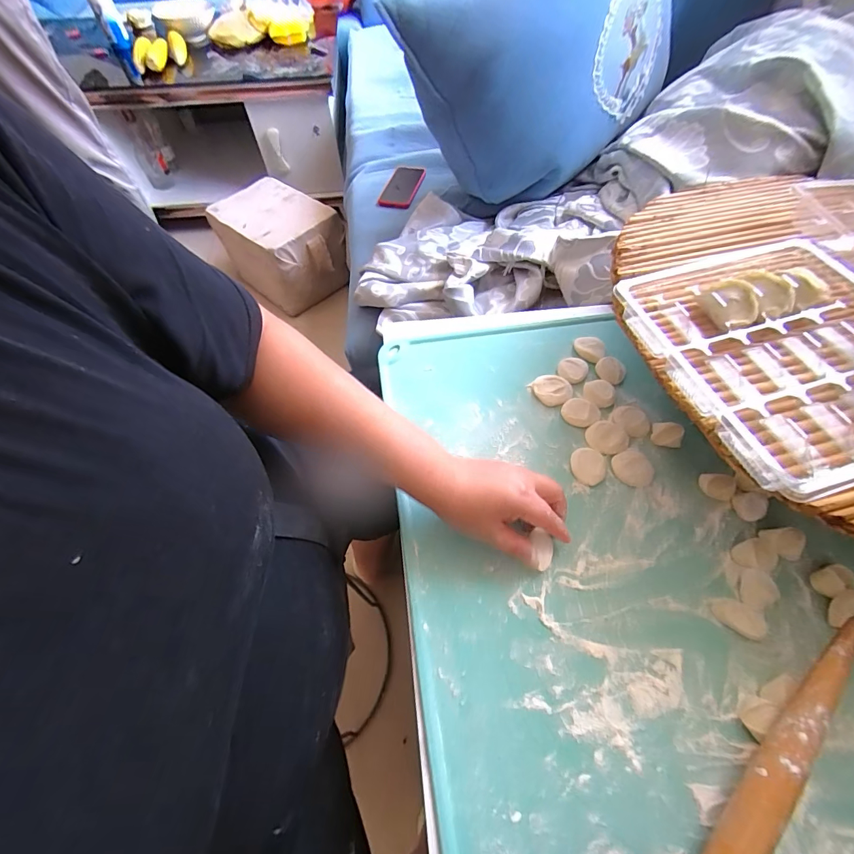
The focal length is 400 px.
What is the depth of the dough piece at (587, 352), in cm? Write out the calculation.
Opposite edges: (574, 350), (605, 350)
Actual span ≈ 3.9 cm
Span in the image = 605 - 574 = 31 px
Distance from the camera = focal length × actual span / span in the image = 400 × 3.9 / 31 = 50.3 cm
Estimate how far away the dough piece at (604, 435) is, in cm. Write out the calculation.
Opposite edges: (584, 437), (629, 438)
Actual span ≈ 4.8 cm
Span in the image = √((629 - 584)² + (438 - 437)²) = 45 px
Distance from the camera = focal length × actual span / span in the image = 400 × 4.8 / 45 = 42.7 cm
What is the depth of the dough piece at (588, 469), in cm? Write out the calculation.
Opposite edges: (588, 447), (588, 486)
Actual span ≈ 4.1 cm
Span in the image = 486 - 447 = 39 px
Distance from the camera = focal length × actual span / span in the image = 400 × 4.1 / 39 = 42.1 cm
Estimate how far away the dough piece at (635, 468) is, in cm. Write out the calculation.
Opposite edges: (611, 469), (653, 469)
Actual span ≈ 4.4 cm
Span in the image = 653 - 611 = 42 px
Distance from the camera = focal length × actual span / span in the image = 400 × 4.4 / 42 = 41.9 cm
